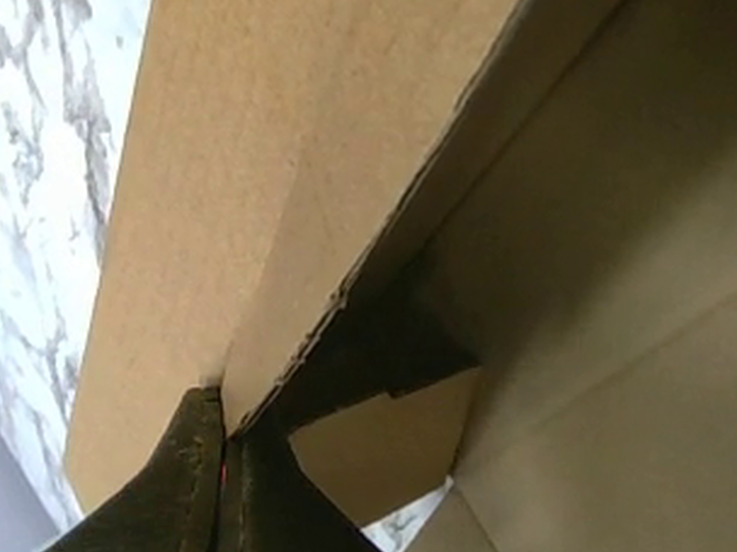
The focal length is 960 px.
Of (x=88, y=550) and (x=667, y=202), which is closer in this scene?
(x=88, y=550)

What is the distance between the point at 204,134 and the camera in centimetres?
13.3

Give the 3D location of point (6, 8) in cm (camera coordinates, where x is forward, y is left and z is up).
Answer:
(39.8, 15.6, 11.6)

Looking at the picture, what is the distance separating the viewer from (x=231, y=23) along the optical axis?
12.0 centimetres

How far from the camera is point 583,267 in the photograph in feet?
0.66

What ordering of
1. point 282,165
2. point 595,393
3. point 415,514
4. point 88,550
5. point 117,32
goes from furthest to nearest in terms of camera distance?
1. point 117,32
2. point 415,514
3. point 595,393
4. point 282,165
5. point 88,550

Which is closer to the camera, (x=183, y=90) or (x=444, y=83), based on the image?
(x=444, y=83)

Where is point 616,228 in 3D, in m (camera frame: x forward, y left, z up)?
(0.191, -0.048, 0.009)

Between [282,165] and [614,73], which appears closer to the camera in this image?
[282,165]

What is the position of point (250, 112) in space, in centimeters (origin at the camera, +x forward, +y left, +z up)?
(12.0, 1.5, 2.1)

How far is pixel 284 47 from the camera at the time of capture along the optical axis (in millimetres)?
109

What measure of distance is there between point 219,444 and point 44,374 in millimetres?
522

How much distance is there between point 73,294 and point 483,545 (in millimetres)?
290

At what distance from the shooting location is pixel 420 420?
0.782ft

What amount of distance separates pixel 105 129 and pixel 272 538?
1.005ft

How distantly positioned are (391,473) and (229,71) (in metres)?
0.15

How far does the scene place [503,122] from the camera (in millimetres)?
196

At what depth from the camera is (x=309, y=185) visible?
111 mm

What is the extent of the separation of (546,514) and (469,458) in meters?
0.03

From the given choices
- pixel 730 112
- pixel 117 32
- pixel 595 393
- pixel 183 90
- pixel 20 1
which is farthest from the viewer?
pixel 20 1

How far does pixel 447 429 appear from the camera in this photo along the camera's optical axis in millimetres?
253

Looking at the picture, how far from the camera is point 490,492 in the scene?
0.26 meters

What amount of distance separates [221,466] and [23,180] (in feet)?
1.33
